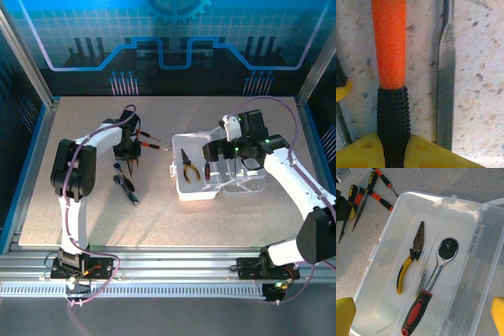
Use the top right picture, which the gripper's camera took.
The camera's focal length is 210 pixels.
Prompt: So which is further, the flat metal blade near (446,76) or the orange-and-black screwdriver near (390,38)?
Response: The flat metal blade.

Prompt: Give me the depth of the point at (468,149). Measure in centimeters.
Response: About 10.4 centimeters.

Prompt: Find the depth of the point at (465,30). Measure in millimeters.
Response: About 84 millimeters.

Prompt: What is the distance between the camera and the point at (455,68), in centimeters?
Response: About 8.9 centimeters.

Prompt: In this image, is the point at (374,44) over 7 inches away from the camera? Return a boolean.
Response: False

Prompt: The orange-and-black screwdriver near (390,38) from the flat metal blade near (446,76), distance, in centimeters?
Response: About 3.1 centimeters.

